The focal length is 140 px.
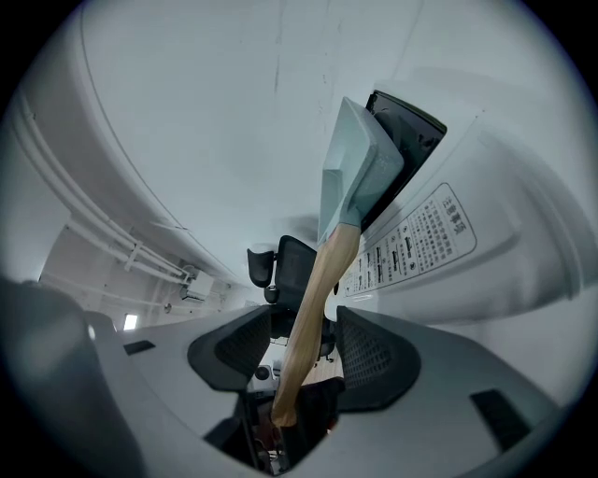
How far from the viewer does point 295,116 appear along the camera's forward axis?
0.373m

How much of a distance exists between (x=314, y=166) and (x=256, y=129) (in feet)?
0.866

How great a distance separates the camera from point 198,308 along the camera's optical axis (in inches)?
141.23

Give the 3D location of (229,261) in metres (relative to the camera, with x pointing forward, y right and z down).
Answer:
(2.316, -1.273, 0.408)

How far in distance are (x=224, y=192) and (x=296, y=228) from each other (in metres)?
0.517

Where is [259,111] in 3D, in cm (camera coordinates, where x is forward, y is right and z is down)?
(36.8, -14.2, -42.5)

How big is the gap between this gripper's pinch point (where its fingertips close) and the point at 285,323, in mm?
2248

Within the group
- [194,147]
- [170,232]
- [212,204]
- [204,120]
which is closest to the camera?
[204,120]

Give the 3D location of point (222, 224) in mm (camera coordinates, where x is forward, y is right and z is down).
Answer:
(1128, -682, -122)

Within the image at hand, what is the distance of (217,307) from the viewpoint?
192.30 inches

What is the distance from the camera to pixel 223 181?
68.6cm

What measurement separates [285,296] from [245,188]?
1286mm

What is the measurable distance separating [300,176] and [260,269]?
66.1cm

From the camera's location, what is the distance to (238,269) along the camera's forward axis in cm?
271.7

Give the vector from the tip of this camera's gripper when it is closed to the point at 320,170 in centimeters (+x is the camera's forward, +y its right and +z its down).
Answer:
(44.2, 8.2, -33.5)

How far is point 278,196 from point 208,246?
159.6 centimetres

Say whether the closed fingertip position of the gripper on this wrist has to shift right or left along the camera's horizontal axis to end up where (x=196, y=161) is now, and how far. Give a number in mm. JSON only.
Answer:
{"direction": "left", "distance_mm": 531}

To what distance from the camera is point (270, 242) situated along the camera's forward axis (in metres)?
1.261

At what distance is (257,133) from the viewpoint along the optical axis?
1.441 feet

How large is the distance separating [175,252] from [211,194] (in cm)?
303.1

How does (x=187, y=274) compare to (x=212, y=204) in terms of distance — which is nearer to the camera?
(x=212, y=204)

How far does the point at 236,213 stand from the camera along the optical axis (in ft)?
3.093

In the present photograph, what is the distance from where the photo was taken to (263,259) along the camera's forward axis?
33.64 inches

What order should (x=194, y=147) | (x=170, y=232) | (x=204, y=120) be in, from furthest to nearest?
(x=170, y=232)
(x=194, y=147)
(x=204, y=120)

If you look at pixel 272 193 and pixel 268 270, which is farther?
pixel 268 270

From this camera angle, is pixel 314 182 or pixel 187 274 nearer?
pixel 314 182

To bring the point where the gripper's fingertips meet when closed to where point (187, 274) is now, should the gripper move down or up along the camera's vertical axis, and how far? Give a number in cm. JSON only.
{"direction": "down", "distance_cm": 71.4}
